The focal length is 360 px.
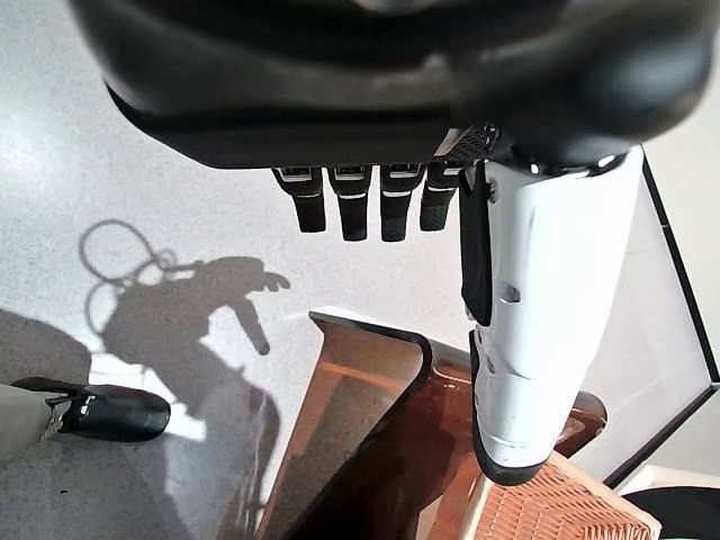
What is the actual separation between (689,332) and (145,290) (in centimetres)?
173.3

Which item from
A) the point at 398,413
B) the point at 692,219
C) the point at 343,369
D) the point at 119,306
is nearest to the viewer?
the point at 398,413

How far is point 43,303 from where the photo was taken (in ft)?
1.49

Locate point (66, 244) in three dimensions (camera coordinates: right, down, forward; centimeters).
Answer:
(-40.1, -2.8, 47.9)

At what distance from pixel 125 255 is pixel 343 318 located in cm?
31.9

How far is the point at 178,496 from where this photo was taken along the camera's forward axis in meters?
0.48

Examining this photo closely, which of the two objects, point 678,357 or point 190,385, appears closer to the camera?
point 190,385

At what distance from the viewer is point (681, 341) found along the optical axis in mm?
1297

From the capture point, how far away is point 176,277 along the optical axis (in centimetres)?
53.7

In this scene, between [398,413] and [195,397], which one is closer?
[398,413]

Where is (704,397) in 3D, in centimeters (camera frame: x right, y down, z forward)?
(118.5, 46.6, 128.0)

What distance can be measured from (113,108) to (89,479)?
1.664 feet

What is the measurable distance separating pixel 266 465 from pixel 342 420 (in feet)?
0.45

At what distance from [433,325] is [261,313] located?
1.159 feet

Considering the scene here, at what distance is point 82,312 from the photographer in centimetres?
47.3

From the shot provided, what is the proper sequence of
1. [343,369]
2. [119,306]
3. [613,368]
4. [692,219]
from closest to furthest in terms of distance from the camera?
[119,306], [343,369], [613,368], [692,219]

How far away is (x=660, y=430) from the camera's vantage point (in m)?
1.11

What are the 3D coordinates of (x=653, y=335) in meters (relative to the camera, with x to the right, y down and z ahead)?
(0.932, 0.230, 1.196)

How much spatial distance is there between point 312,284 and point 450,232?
0.36m

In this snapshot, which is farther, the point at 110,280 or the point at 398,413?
the point at 110,280

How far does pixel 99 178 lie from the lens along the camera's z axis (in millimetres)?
513

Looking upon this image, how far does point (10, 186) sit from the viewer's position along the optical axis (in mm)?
463

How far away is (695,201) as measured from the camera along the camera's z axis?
54.17 inches
